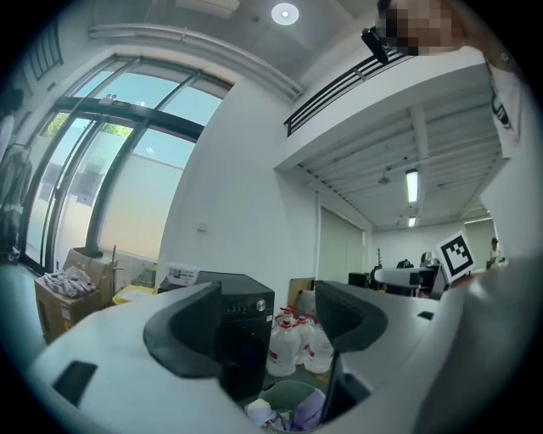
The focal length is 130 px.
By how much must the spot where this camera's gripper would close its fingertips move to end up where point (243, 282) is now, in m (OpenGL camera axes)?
(-0.188, -0.390, -0.706)

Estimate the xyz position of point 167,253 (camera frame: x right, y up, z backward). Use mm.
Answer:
(-1023, -357, -1057)

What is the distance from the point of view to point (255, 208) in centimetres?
173.2

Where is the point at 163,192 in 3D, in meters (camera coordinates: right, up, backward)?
(-1.384, 0.331, -1.366)

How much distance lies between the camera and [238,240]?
1.526 m

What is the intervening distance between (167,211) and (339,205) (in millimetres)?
3564

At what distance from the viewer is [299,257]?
6.783ft

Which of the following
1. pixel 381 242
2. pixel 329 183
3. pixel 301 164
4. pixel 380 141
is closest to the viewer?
pixel 380 141

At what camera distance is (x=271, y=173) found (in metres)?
1.998

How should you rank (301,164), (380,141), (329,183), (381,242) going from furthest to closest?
1. (381,242)
2. (329,183)
3. (301,164)
4. (380,141)

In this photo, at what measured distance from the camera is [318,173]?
7.857 feet

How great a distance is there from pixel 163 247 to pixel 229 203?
887 mm

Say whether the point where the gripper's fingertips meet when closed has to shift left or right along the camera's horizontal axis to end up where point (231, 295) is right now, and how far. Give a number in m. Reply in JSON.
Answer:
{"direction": "left", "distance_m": 0.195}

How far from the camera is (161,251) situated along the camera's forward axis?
1.027 m

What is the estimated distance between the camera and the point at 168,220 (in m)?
1.113

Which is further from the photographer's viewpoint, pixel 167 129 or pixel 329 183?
pixel 329 183

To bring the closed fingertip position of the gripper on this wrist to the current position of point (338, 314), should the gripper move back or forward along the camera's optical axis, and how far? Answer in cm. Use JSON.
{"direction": "back", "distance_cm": 5.2}

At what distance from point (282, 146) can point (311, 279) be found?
2.361 m

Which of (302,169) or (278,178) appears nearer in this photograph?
(278,178)

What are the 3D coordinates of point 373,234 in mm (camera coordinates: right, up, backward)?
(4286, -669, -4444)

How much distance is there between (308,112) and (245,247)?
256.4cm

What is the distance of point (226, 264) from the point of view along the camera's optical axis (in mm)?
1389

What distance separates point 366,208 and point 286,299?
11.637 ft

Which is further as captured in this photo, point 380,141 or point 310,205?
point 310,205

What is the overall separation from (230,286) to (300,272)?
1.623 meters

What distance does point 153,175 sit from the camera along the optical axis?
131.5 centimetres

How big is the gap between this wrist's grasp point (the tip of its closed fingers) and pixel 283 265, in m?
1.875
